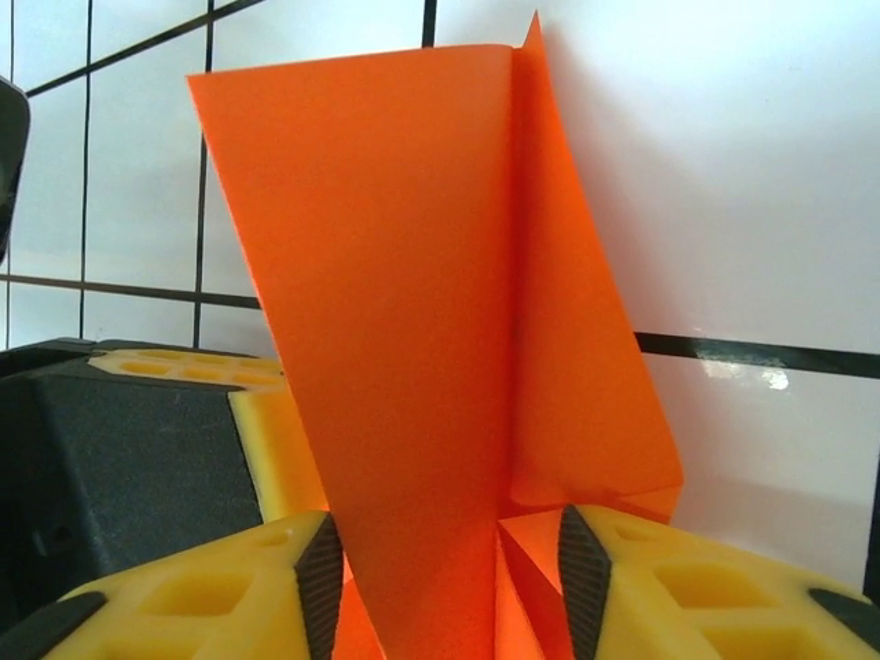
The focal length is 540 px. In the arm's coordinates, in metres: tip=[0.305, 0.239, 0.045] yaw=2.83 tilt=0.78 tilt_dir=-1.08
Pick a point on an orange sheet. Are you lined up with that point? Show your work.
Orange sheet: at (465, 371)
Spot straight below the gripper: (485, 520)
Offset right in the picture ≈ 0.001 m
Offset up in the picture ≈ 0.028 m
Picture right, in the arm's axes = (cos(yaw), sin(yaw)) = (cos(2.83), sin(2.83)) = (-0.952, 0.307)
Picture up, in the arm's axes = (-sin(yaw), cos(yaw)) = (-0.307, -0.952)
Move = offset right × picture right + offset up × picture up = 0.001 × (-0.952, 0.307) + 0.028 × (-0.307, -0.952) = (-0.010, -0.026) m
New position = tip + move = (0.305, 0.239) + (-0.010, -0.026) = (0.295, 0.213) m
Length of the move = √((-0.010)² + (-0.026)²) = 0.028 m
Lined up (within 0.02 m)? 0.028 ≥ 0.02, so no
